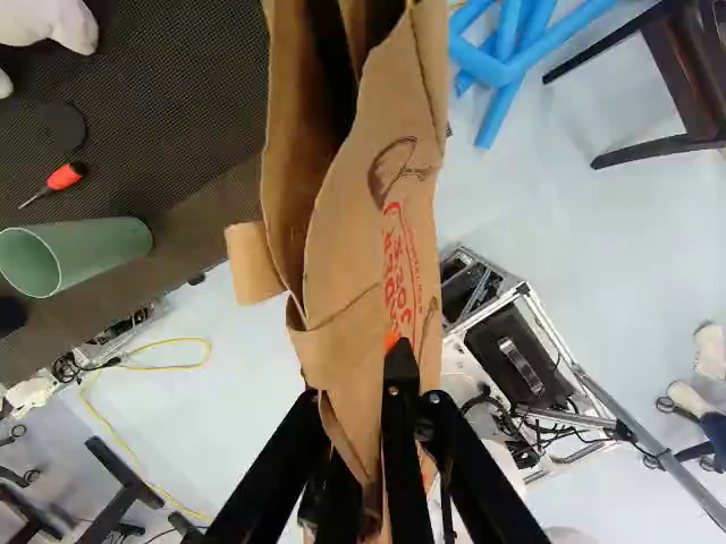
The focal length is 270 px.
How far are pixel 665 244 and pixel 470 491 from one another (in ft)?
5.037

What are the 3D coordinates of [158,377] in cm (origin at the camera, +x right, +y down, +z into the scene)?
(-107.1, 47.7, 132.6)

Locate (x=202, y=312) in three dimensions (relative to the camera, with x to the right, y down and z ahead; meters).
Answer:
(-0.769, 0.135, 1.208)

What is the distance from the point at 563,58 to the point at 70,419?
2835 millimetres

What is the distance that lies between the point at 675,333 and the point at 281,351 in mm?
1811

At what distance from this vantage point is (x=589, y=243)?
107.9 cm

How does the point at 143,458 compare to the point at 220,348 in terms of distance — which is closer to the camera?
the point at 220,348

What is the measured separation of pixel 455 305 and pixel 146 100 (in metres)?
0.791

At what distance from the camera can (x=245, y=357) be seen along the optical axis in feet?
4.184

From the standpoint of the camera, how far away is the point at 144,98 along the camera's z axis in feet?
1.299

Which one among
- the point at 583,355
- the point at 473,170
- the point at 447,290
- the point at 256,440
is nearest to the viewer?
the point at 447,290

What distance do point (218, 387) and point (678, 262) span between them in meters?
2.147

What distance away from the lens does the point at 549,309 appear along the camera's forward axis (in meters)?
1.171

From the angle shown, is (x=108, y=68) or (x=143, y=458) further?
(x=143, y=458)

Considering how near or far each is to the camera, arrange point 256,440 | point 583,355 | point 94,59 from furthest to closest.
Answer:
point 256,440
point 583,355
point 94,59

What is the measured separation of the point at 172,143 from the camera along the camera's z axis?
41.5 centimetres

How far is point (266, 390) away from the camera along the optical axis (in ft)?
4.373

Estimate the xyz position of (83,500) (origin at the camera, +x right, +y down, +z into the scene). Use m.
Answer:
(-1.900, 1.429, 1.653)

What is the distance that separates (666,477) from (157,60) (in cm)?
267.7

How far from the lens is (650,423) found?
1.349 m

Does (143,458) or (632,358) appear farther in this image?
(143,458)

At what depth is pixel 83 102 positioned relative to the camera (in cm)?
39.6

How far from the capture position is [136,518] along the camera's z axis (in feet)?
5.462
